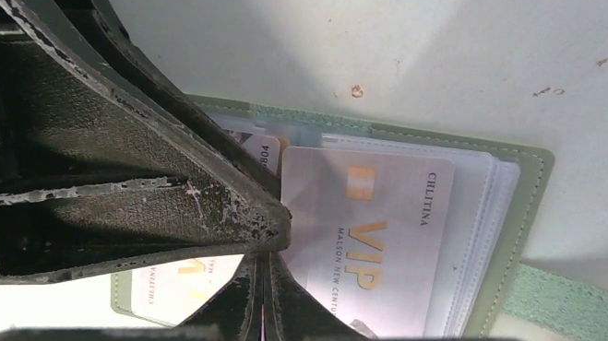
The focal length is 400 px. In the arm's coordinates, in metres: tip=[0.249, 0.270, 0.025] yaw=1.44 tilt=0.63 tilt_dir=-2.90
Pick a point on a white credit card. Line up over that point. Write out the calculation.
White credit card: pixel (365, 199)
Where the gripper would land: (272, 240)
Error right in the picture ≈ 0.036 m
Error up in the picture ≈ 0.021 m
Picture right, in the arm's axes = (cos(yaw), sin(yaw)) = (cos(1.44), sin(1.44)) = (0.130, 0.991)
Picture up, in the arm's axes = (-sin(yaw), cos(yaw)) = (-0.991, 0.130)
Move = error right × picture right + error up × picture up = 0.036 × (0.130, 0.991) + 0.021 × (-0.991, 0.130) = (-0.016, 0.038) m
Goal = tip + move = (0.249, 0.270) + (-0.016, 0.038) = (0.233, 0.308) m
Length of the move = √((-0.016)² + 0.038²) = 0.041 m
Lined up to begin with (within 0.02 m)? 0.041 ≥ 0.02, so no
